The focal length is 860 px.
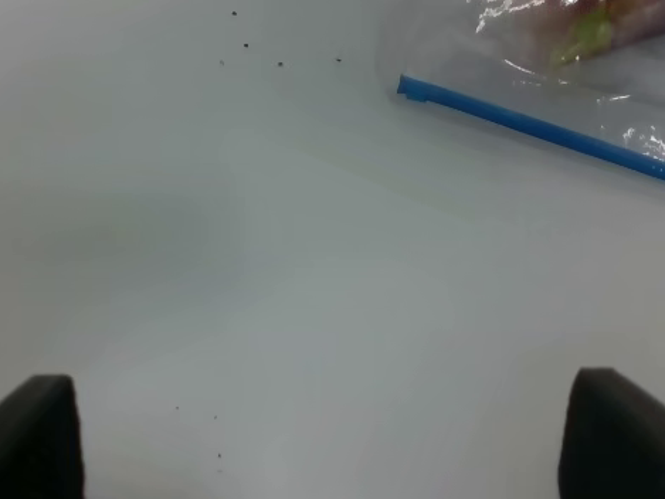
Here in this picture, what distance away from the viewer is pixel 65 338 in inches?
16.14

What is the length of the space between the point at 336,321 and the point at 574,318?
0.114m

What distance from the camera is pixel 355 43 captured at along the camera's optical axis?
515 mm

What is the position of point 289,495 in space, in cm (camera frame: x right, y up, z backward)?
(-1.8, -10.3, -36.9)

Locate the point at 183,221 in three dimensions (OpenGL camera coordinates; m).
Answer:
(-0.078, 0.014, -0.450)

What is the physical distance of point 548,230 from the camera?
455 mm

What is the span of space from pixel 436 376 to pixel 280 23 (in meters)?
0.240

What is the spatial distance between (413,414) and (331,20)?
25.2 cm

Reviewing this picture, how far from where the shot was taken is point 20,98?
0.481m

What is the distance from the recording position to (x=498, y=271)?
43.9 cm

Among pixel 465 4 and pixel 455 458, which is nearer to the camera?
pixel 455 458

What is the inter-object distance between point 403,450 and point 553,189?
6.84 inches

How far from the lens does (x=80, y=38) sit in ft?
1.647

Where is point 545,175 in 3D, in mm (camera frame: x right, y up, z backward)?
(116, 41, -477)

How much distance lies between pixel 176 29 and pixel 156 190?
11.3cm

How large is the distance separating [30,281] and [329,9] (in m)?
0.242

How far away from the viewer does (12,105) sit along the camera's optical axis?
1.569ft

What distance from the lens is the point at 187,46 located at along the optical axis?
506 mm

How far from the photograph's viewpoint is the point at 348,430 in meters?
0.387

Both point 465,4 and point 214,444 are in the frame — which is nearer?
point 214,444
